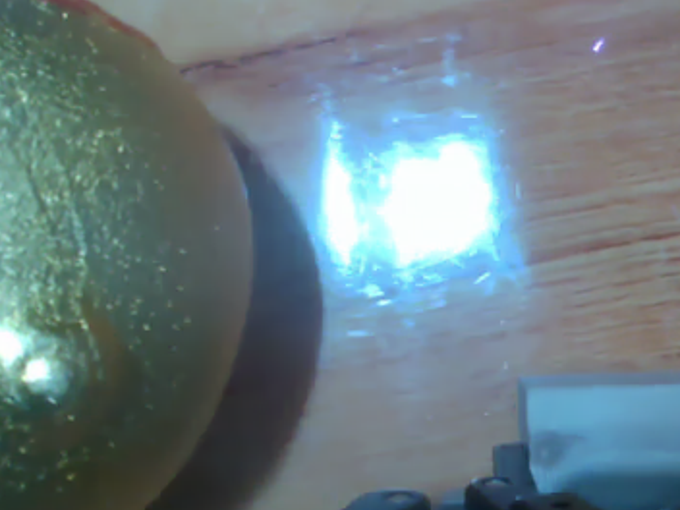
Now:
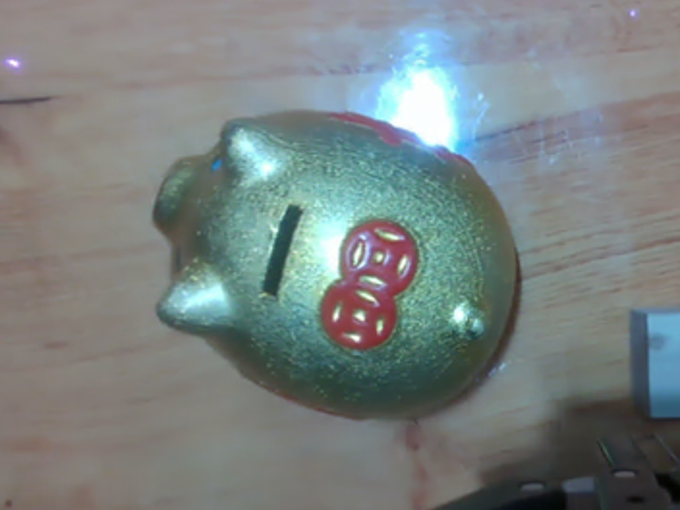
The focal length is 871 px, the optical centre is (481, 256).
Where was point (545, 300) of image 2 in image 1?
[366, 352]
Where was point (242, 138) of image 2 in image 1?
out of view
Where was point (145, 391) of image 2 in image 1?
out of view
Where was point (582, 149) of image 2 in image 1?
[438, 81]
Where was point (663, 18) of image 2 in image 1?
out of view
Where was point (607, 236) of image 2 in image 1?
[481, 237]
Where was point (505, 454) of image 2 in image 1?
out of view
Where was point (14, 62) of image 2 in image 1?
out of view
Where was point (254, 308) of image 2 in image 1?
out of view
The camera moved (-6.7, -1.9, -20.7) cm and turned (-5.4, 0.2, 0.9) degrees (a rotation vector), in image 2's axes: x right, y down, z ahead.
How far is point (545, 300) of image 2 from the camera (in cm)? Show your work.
In image 1: (366, 352)
Lens distortion: small
Without the rotation = (366, 352) rotated by (5.4, -0.2, -0.9) degrees = (364, 271)
Parallax in x = 364 - 545 = -181 px
Pixels from centre = 364 - 481 = -117 px
Depth = (focal length * move right - pixels from centre * move ahead) / parallax = (871 * (-6.7) - (-117) * (-20.7)) / (-181) = (-5835.7 - 2421.9) / (-181) = -8257.6 / (-181) = 45.6 cm
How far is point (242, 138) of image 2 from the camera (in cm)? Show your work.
In image 1: out of view, so can't triangulate
Depth by eye ~ 34.4 cm
